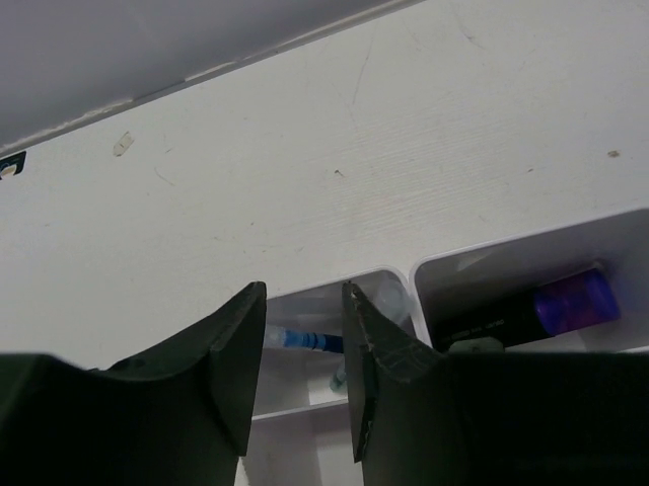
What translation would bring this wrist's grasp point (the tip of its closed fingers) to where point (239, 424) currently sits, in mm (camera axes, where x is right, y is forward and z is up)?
(-16, -41, -32)

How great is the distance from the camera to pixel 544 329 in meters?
0.206

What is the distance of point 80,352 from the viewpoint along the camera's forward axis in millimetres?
367

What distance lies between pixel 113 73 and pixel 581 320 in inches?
20.47

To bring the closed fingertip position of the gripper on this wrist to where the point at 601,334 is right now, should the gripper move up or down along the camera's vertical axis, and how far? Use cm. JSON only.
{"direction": "down", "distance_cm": 3.1}

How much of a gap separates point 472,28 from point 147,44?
1.115ft

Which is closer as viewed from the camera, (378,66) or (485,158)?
(485,158)

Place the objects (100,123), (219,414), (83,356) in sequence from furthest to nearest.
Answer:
1. (100,123)
2. (83,356)
3. (219,414)

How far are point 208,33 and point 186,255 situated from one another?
25.3 centimetres

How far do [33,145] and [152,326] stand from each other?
33.3 cm

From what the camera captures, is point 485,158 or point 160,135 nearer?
point 485,158

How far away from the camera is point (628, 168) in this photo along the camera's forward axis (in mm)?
278

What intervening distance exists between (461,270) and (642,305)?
0.079 meters

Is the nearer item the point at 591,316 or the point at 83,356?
the point at 591,316

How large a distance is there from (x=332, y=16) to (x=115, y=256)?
0.343m

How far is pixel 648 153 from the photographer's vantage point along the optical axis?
27.8 centimetres

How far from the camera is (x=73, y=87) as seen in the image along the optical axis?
0.476m

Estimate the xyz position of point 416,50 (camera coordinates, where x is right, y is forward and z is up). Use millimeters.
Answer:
(94, 374, 186)

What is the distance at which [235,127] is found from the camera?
40.9cm

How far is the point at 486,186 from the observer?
0.306m

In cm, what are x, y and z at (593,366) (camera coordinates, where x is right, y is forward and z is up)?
(2.4, 3.4, -1.0)

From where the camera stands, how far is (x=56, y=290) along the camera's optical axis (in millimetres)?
404

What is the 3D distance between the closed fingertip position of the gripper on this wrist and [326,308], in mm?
48

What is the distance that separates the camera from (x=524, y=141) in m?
0.309

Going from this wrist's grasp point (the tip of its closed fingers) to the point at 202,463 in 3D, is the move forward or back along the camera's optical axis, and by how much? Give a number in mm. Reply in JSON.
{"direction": "back", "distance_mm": 72}

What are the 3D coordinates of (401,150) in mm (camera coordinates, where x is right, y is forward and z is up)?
(72, 340, 83)

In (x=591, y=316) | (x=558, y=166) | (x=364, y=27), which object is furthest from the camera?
(x=364, y=27)
